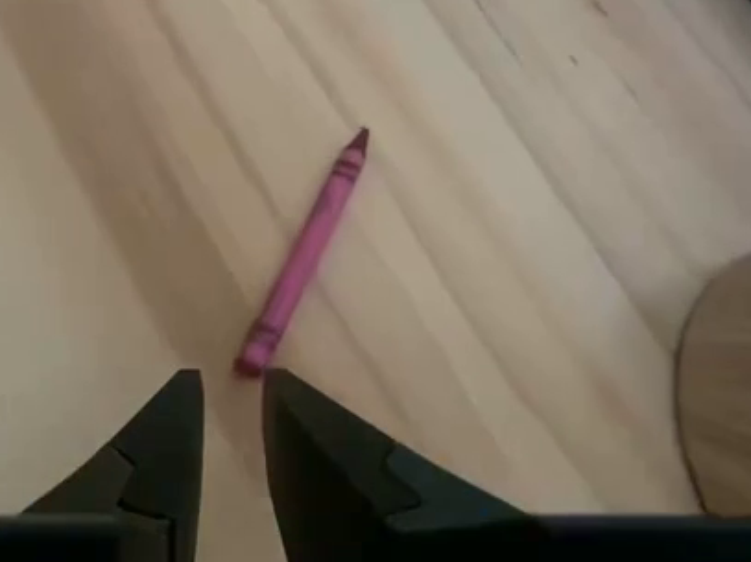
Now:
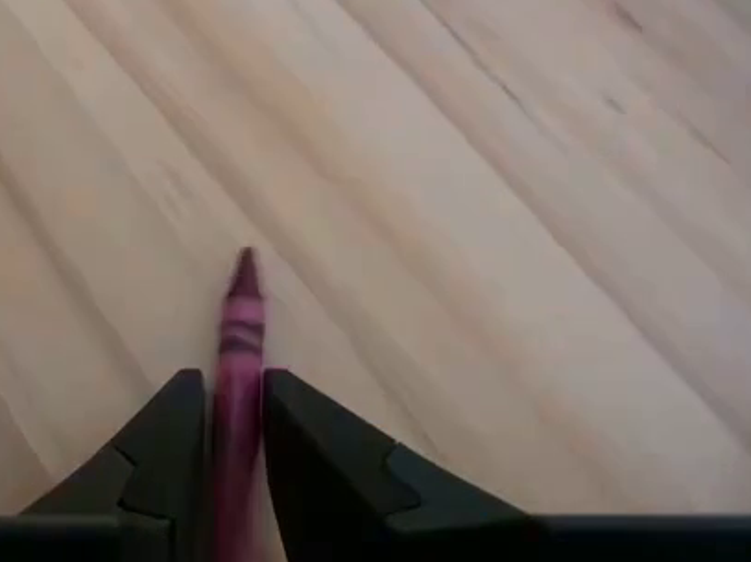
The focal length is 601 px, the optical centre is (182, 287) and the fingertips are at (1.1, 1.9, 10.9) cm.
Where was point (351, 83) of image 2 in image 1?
[408, 31]
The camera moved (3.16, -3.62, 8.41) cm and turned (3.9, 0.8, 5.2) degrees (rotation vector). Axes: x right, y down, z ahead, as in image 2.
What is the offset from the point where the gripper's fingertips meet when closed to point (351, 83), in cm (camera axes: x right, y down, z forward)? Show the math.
Same point in image 1: (408, 31)
Lens distortion: small, but the shift is too small to rely on once the turn is undone
Estimated depth: about 14.0 cm
Right of the camera = (x - centre x) * depth / focal length = (351 - 182) * 14.0 / 601 = 3.9 cm
Down from the camera = (y - centre y) * depth / focal length = (83 - 287) * 14.0 / 601 = -4.8 cm
Offset = (right, down, depth) - fingertips = (3.9, -4.8, 14.0) - (1.1, 1.9, 10.9) = (2.8, -6.7, 3.1) cm
If I closed now, would that point be between the fingertips? no
